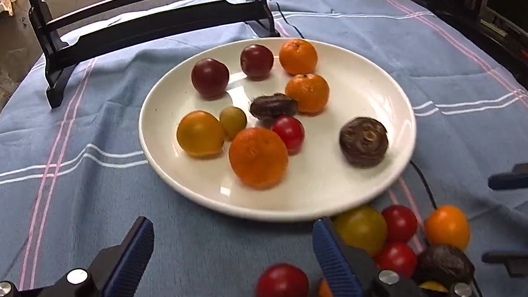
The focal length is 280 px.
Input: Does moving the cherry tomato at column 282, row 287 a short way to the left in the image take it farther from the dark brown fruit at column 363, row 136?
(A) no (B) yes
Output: B
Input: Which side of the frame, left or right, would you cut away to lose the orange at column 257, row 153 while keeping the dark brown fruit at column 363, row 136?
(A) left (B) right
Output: A
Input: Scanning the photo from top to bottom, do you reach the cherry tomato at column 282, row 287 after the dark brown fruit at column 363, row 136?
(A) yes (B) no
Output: A
